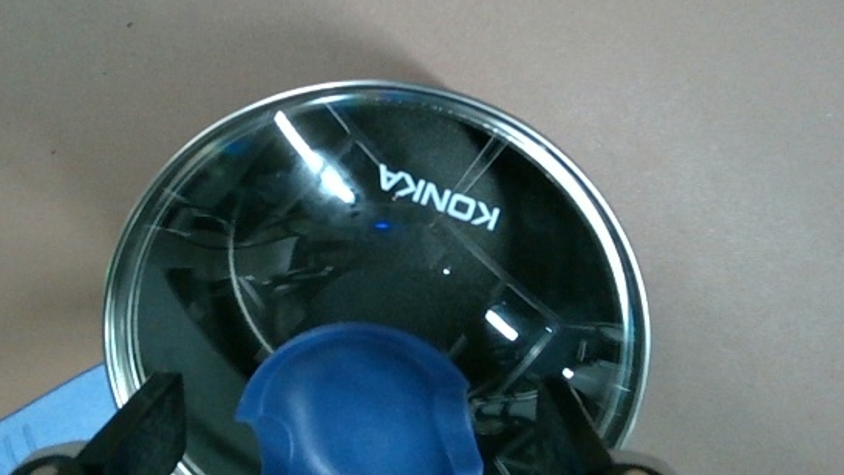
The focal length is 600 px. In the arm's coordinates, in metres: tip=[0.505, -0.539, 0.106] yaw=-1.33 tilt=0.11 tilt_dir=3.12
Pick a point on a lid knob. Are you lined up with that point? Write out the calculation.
Lid knob: pixel (359, 452)
Spot straight below the gripper: (361, 412)
Gap right in the picture ≈ 0.002 m
Gap up in the picture ≈ 0.004 m
Picture right, in the arm's axes = (cos(yaw), sin(yaw)) = (cos(-1.33), sin(-1.33)) = (0.238, -0.971)
Picture up, in the arm's axes = (-sin(yaw), cos(yaw)) = (0.971, 0.238)
Move = gap right × picture right + gap up × picture up = 0.002 × (0.238, -0.971) + 0.004 × (0.971, 0.238) = (0.004, -0.001) m
New position = tip + move = (0.505, -0.539) + (0.004, -0.001) = (0.509, -0.540) m
Distance to move = √(0.004² + (-0.001)²) = 0.004 m
Lined up (within 0.02 m)? 0.004 < 0.02, so yes
